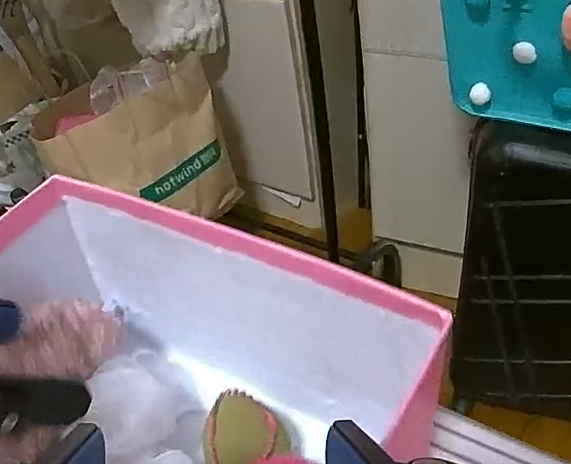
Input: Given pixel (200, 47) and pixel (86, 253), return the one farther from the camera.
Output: Pixel (200, 47)
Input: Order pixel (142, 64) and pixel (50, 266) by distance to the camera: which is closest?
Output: Pixel (50, 266)
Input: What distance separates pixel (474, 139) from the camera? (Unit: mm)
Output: Around 767 millimetres
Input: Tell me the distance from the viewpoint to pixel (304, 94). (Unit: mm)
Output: Around 1203 millimetres
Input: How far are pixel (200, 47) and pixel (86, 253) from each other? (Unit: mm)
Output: Around 880 millimetres
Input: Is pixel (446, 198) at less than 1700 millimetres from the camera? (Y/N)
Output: Y
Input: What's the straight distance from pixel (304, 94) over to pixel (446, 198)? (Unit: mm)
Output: Around 347 millimetres
